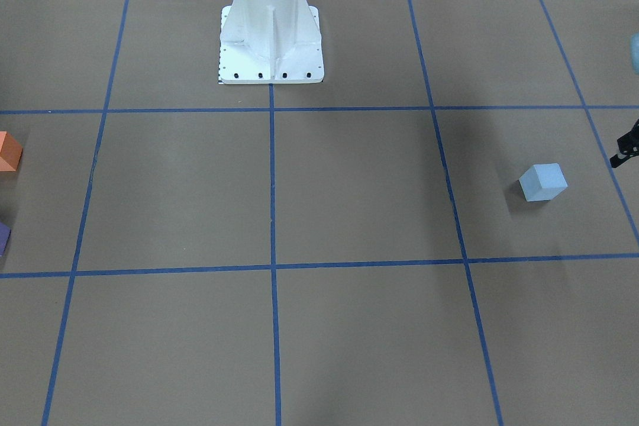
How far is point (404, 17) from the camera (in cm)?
114.6
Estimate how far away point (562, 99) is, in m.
1.06
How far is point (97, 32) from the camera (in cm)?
106.8
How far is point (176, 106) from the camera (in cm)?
98.7
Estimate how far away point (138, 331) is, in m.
0.77
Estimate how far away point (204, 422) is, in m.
0.71
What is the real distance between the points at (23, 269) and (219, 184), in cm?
41.9
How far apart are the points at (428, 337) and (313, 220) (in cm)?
32.5
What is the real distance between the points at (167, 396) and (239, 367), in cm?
13.3
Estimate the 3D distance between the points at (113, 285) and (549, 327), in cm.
86.6
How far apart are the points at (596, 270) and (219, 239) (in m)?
0.79
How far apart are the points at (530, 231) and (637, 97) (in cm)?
54.5
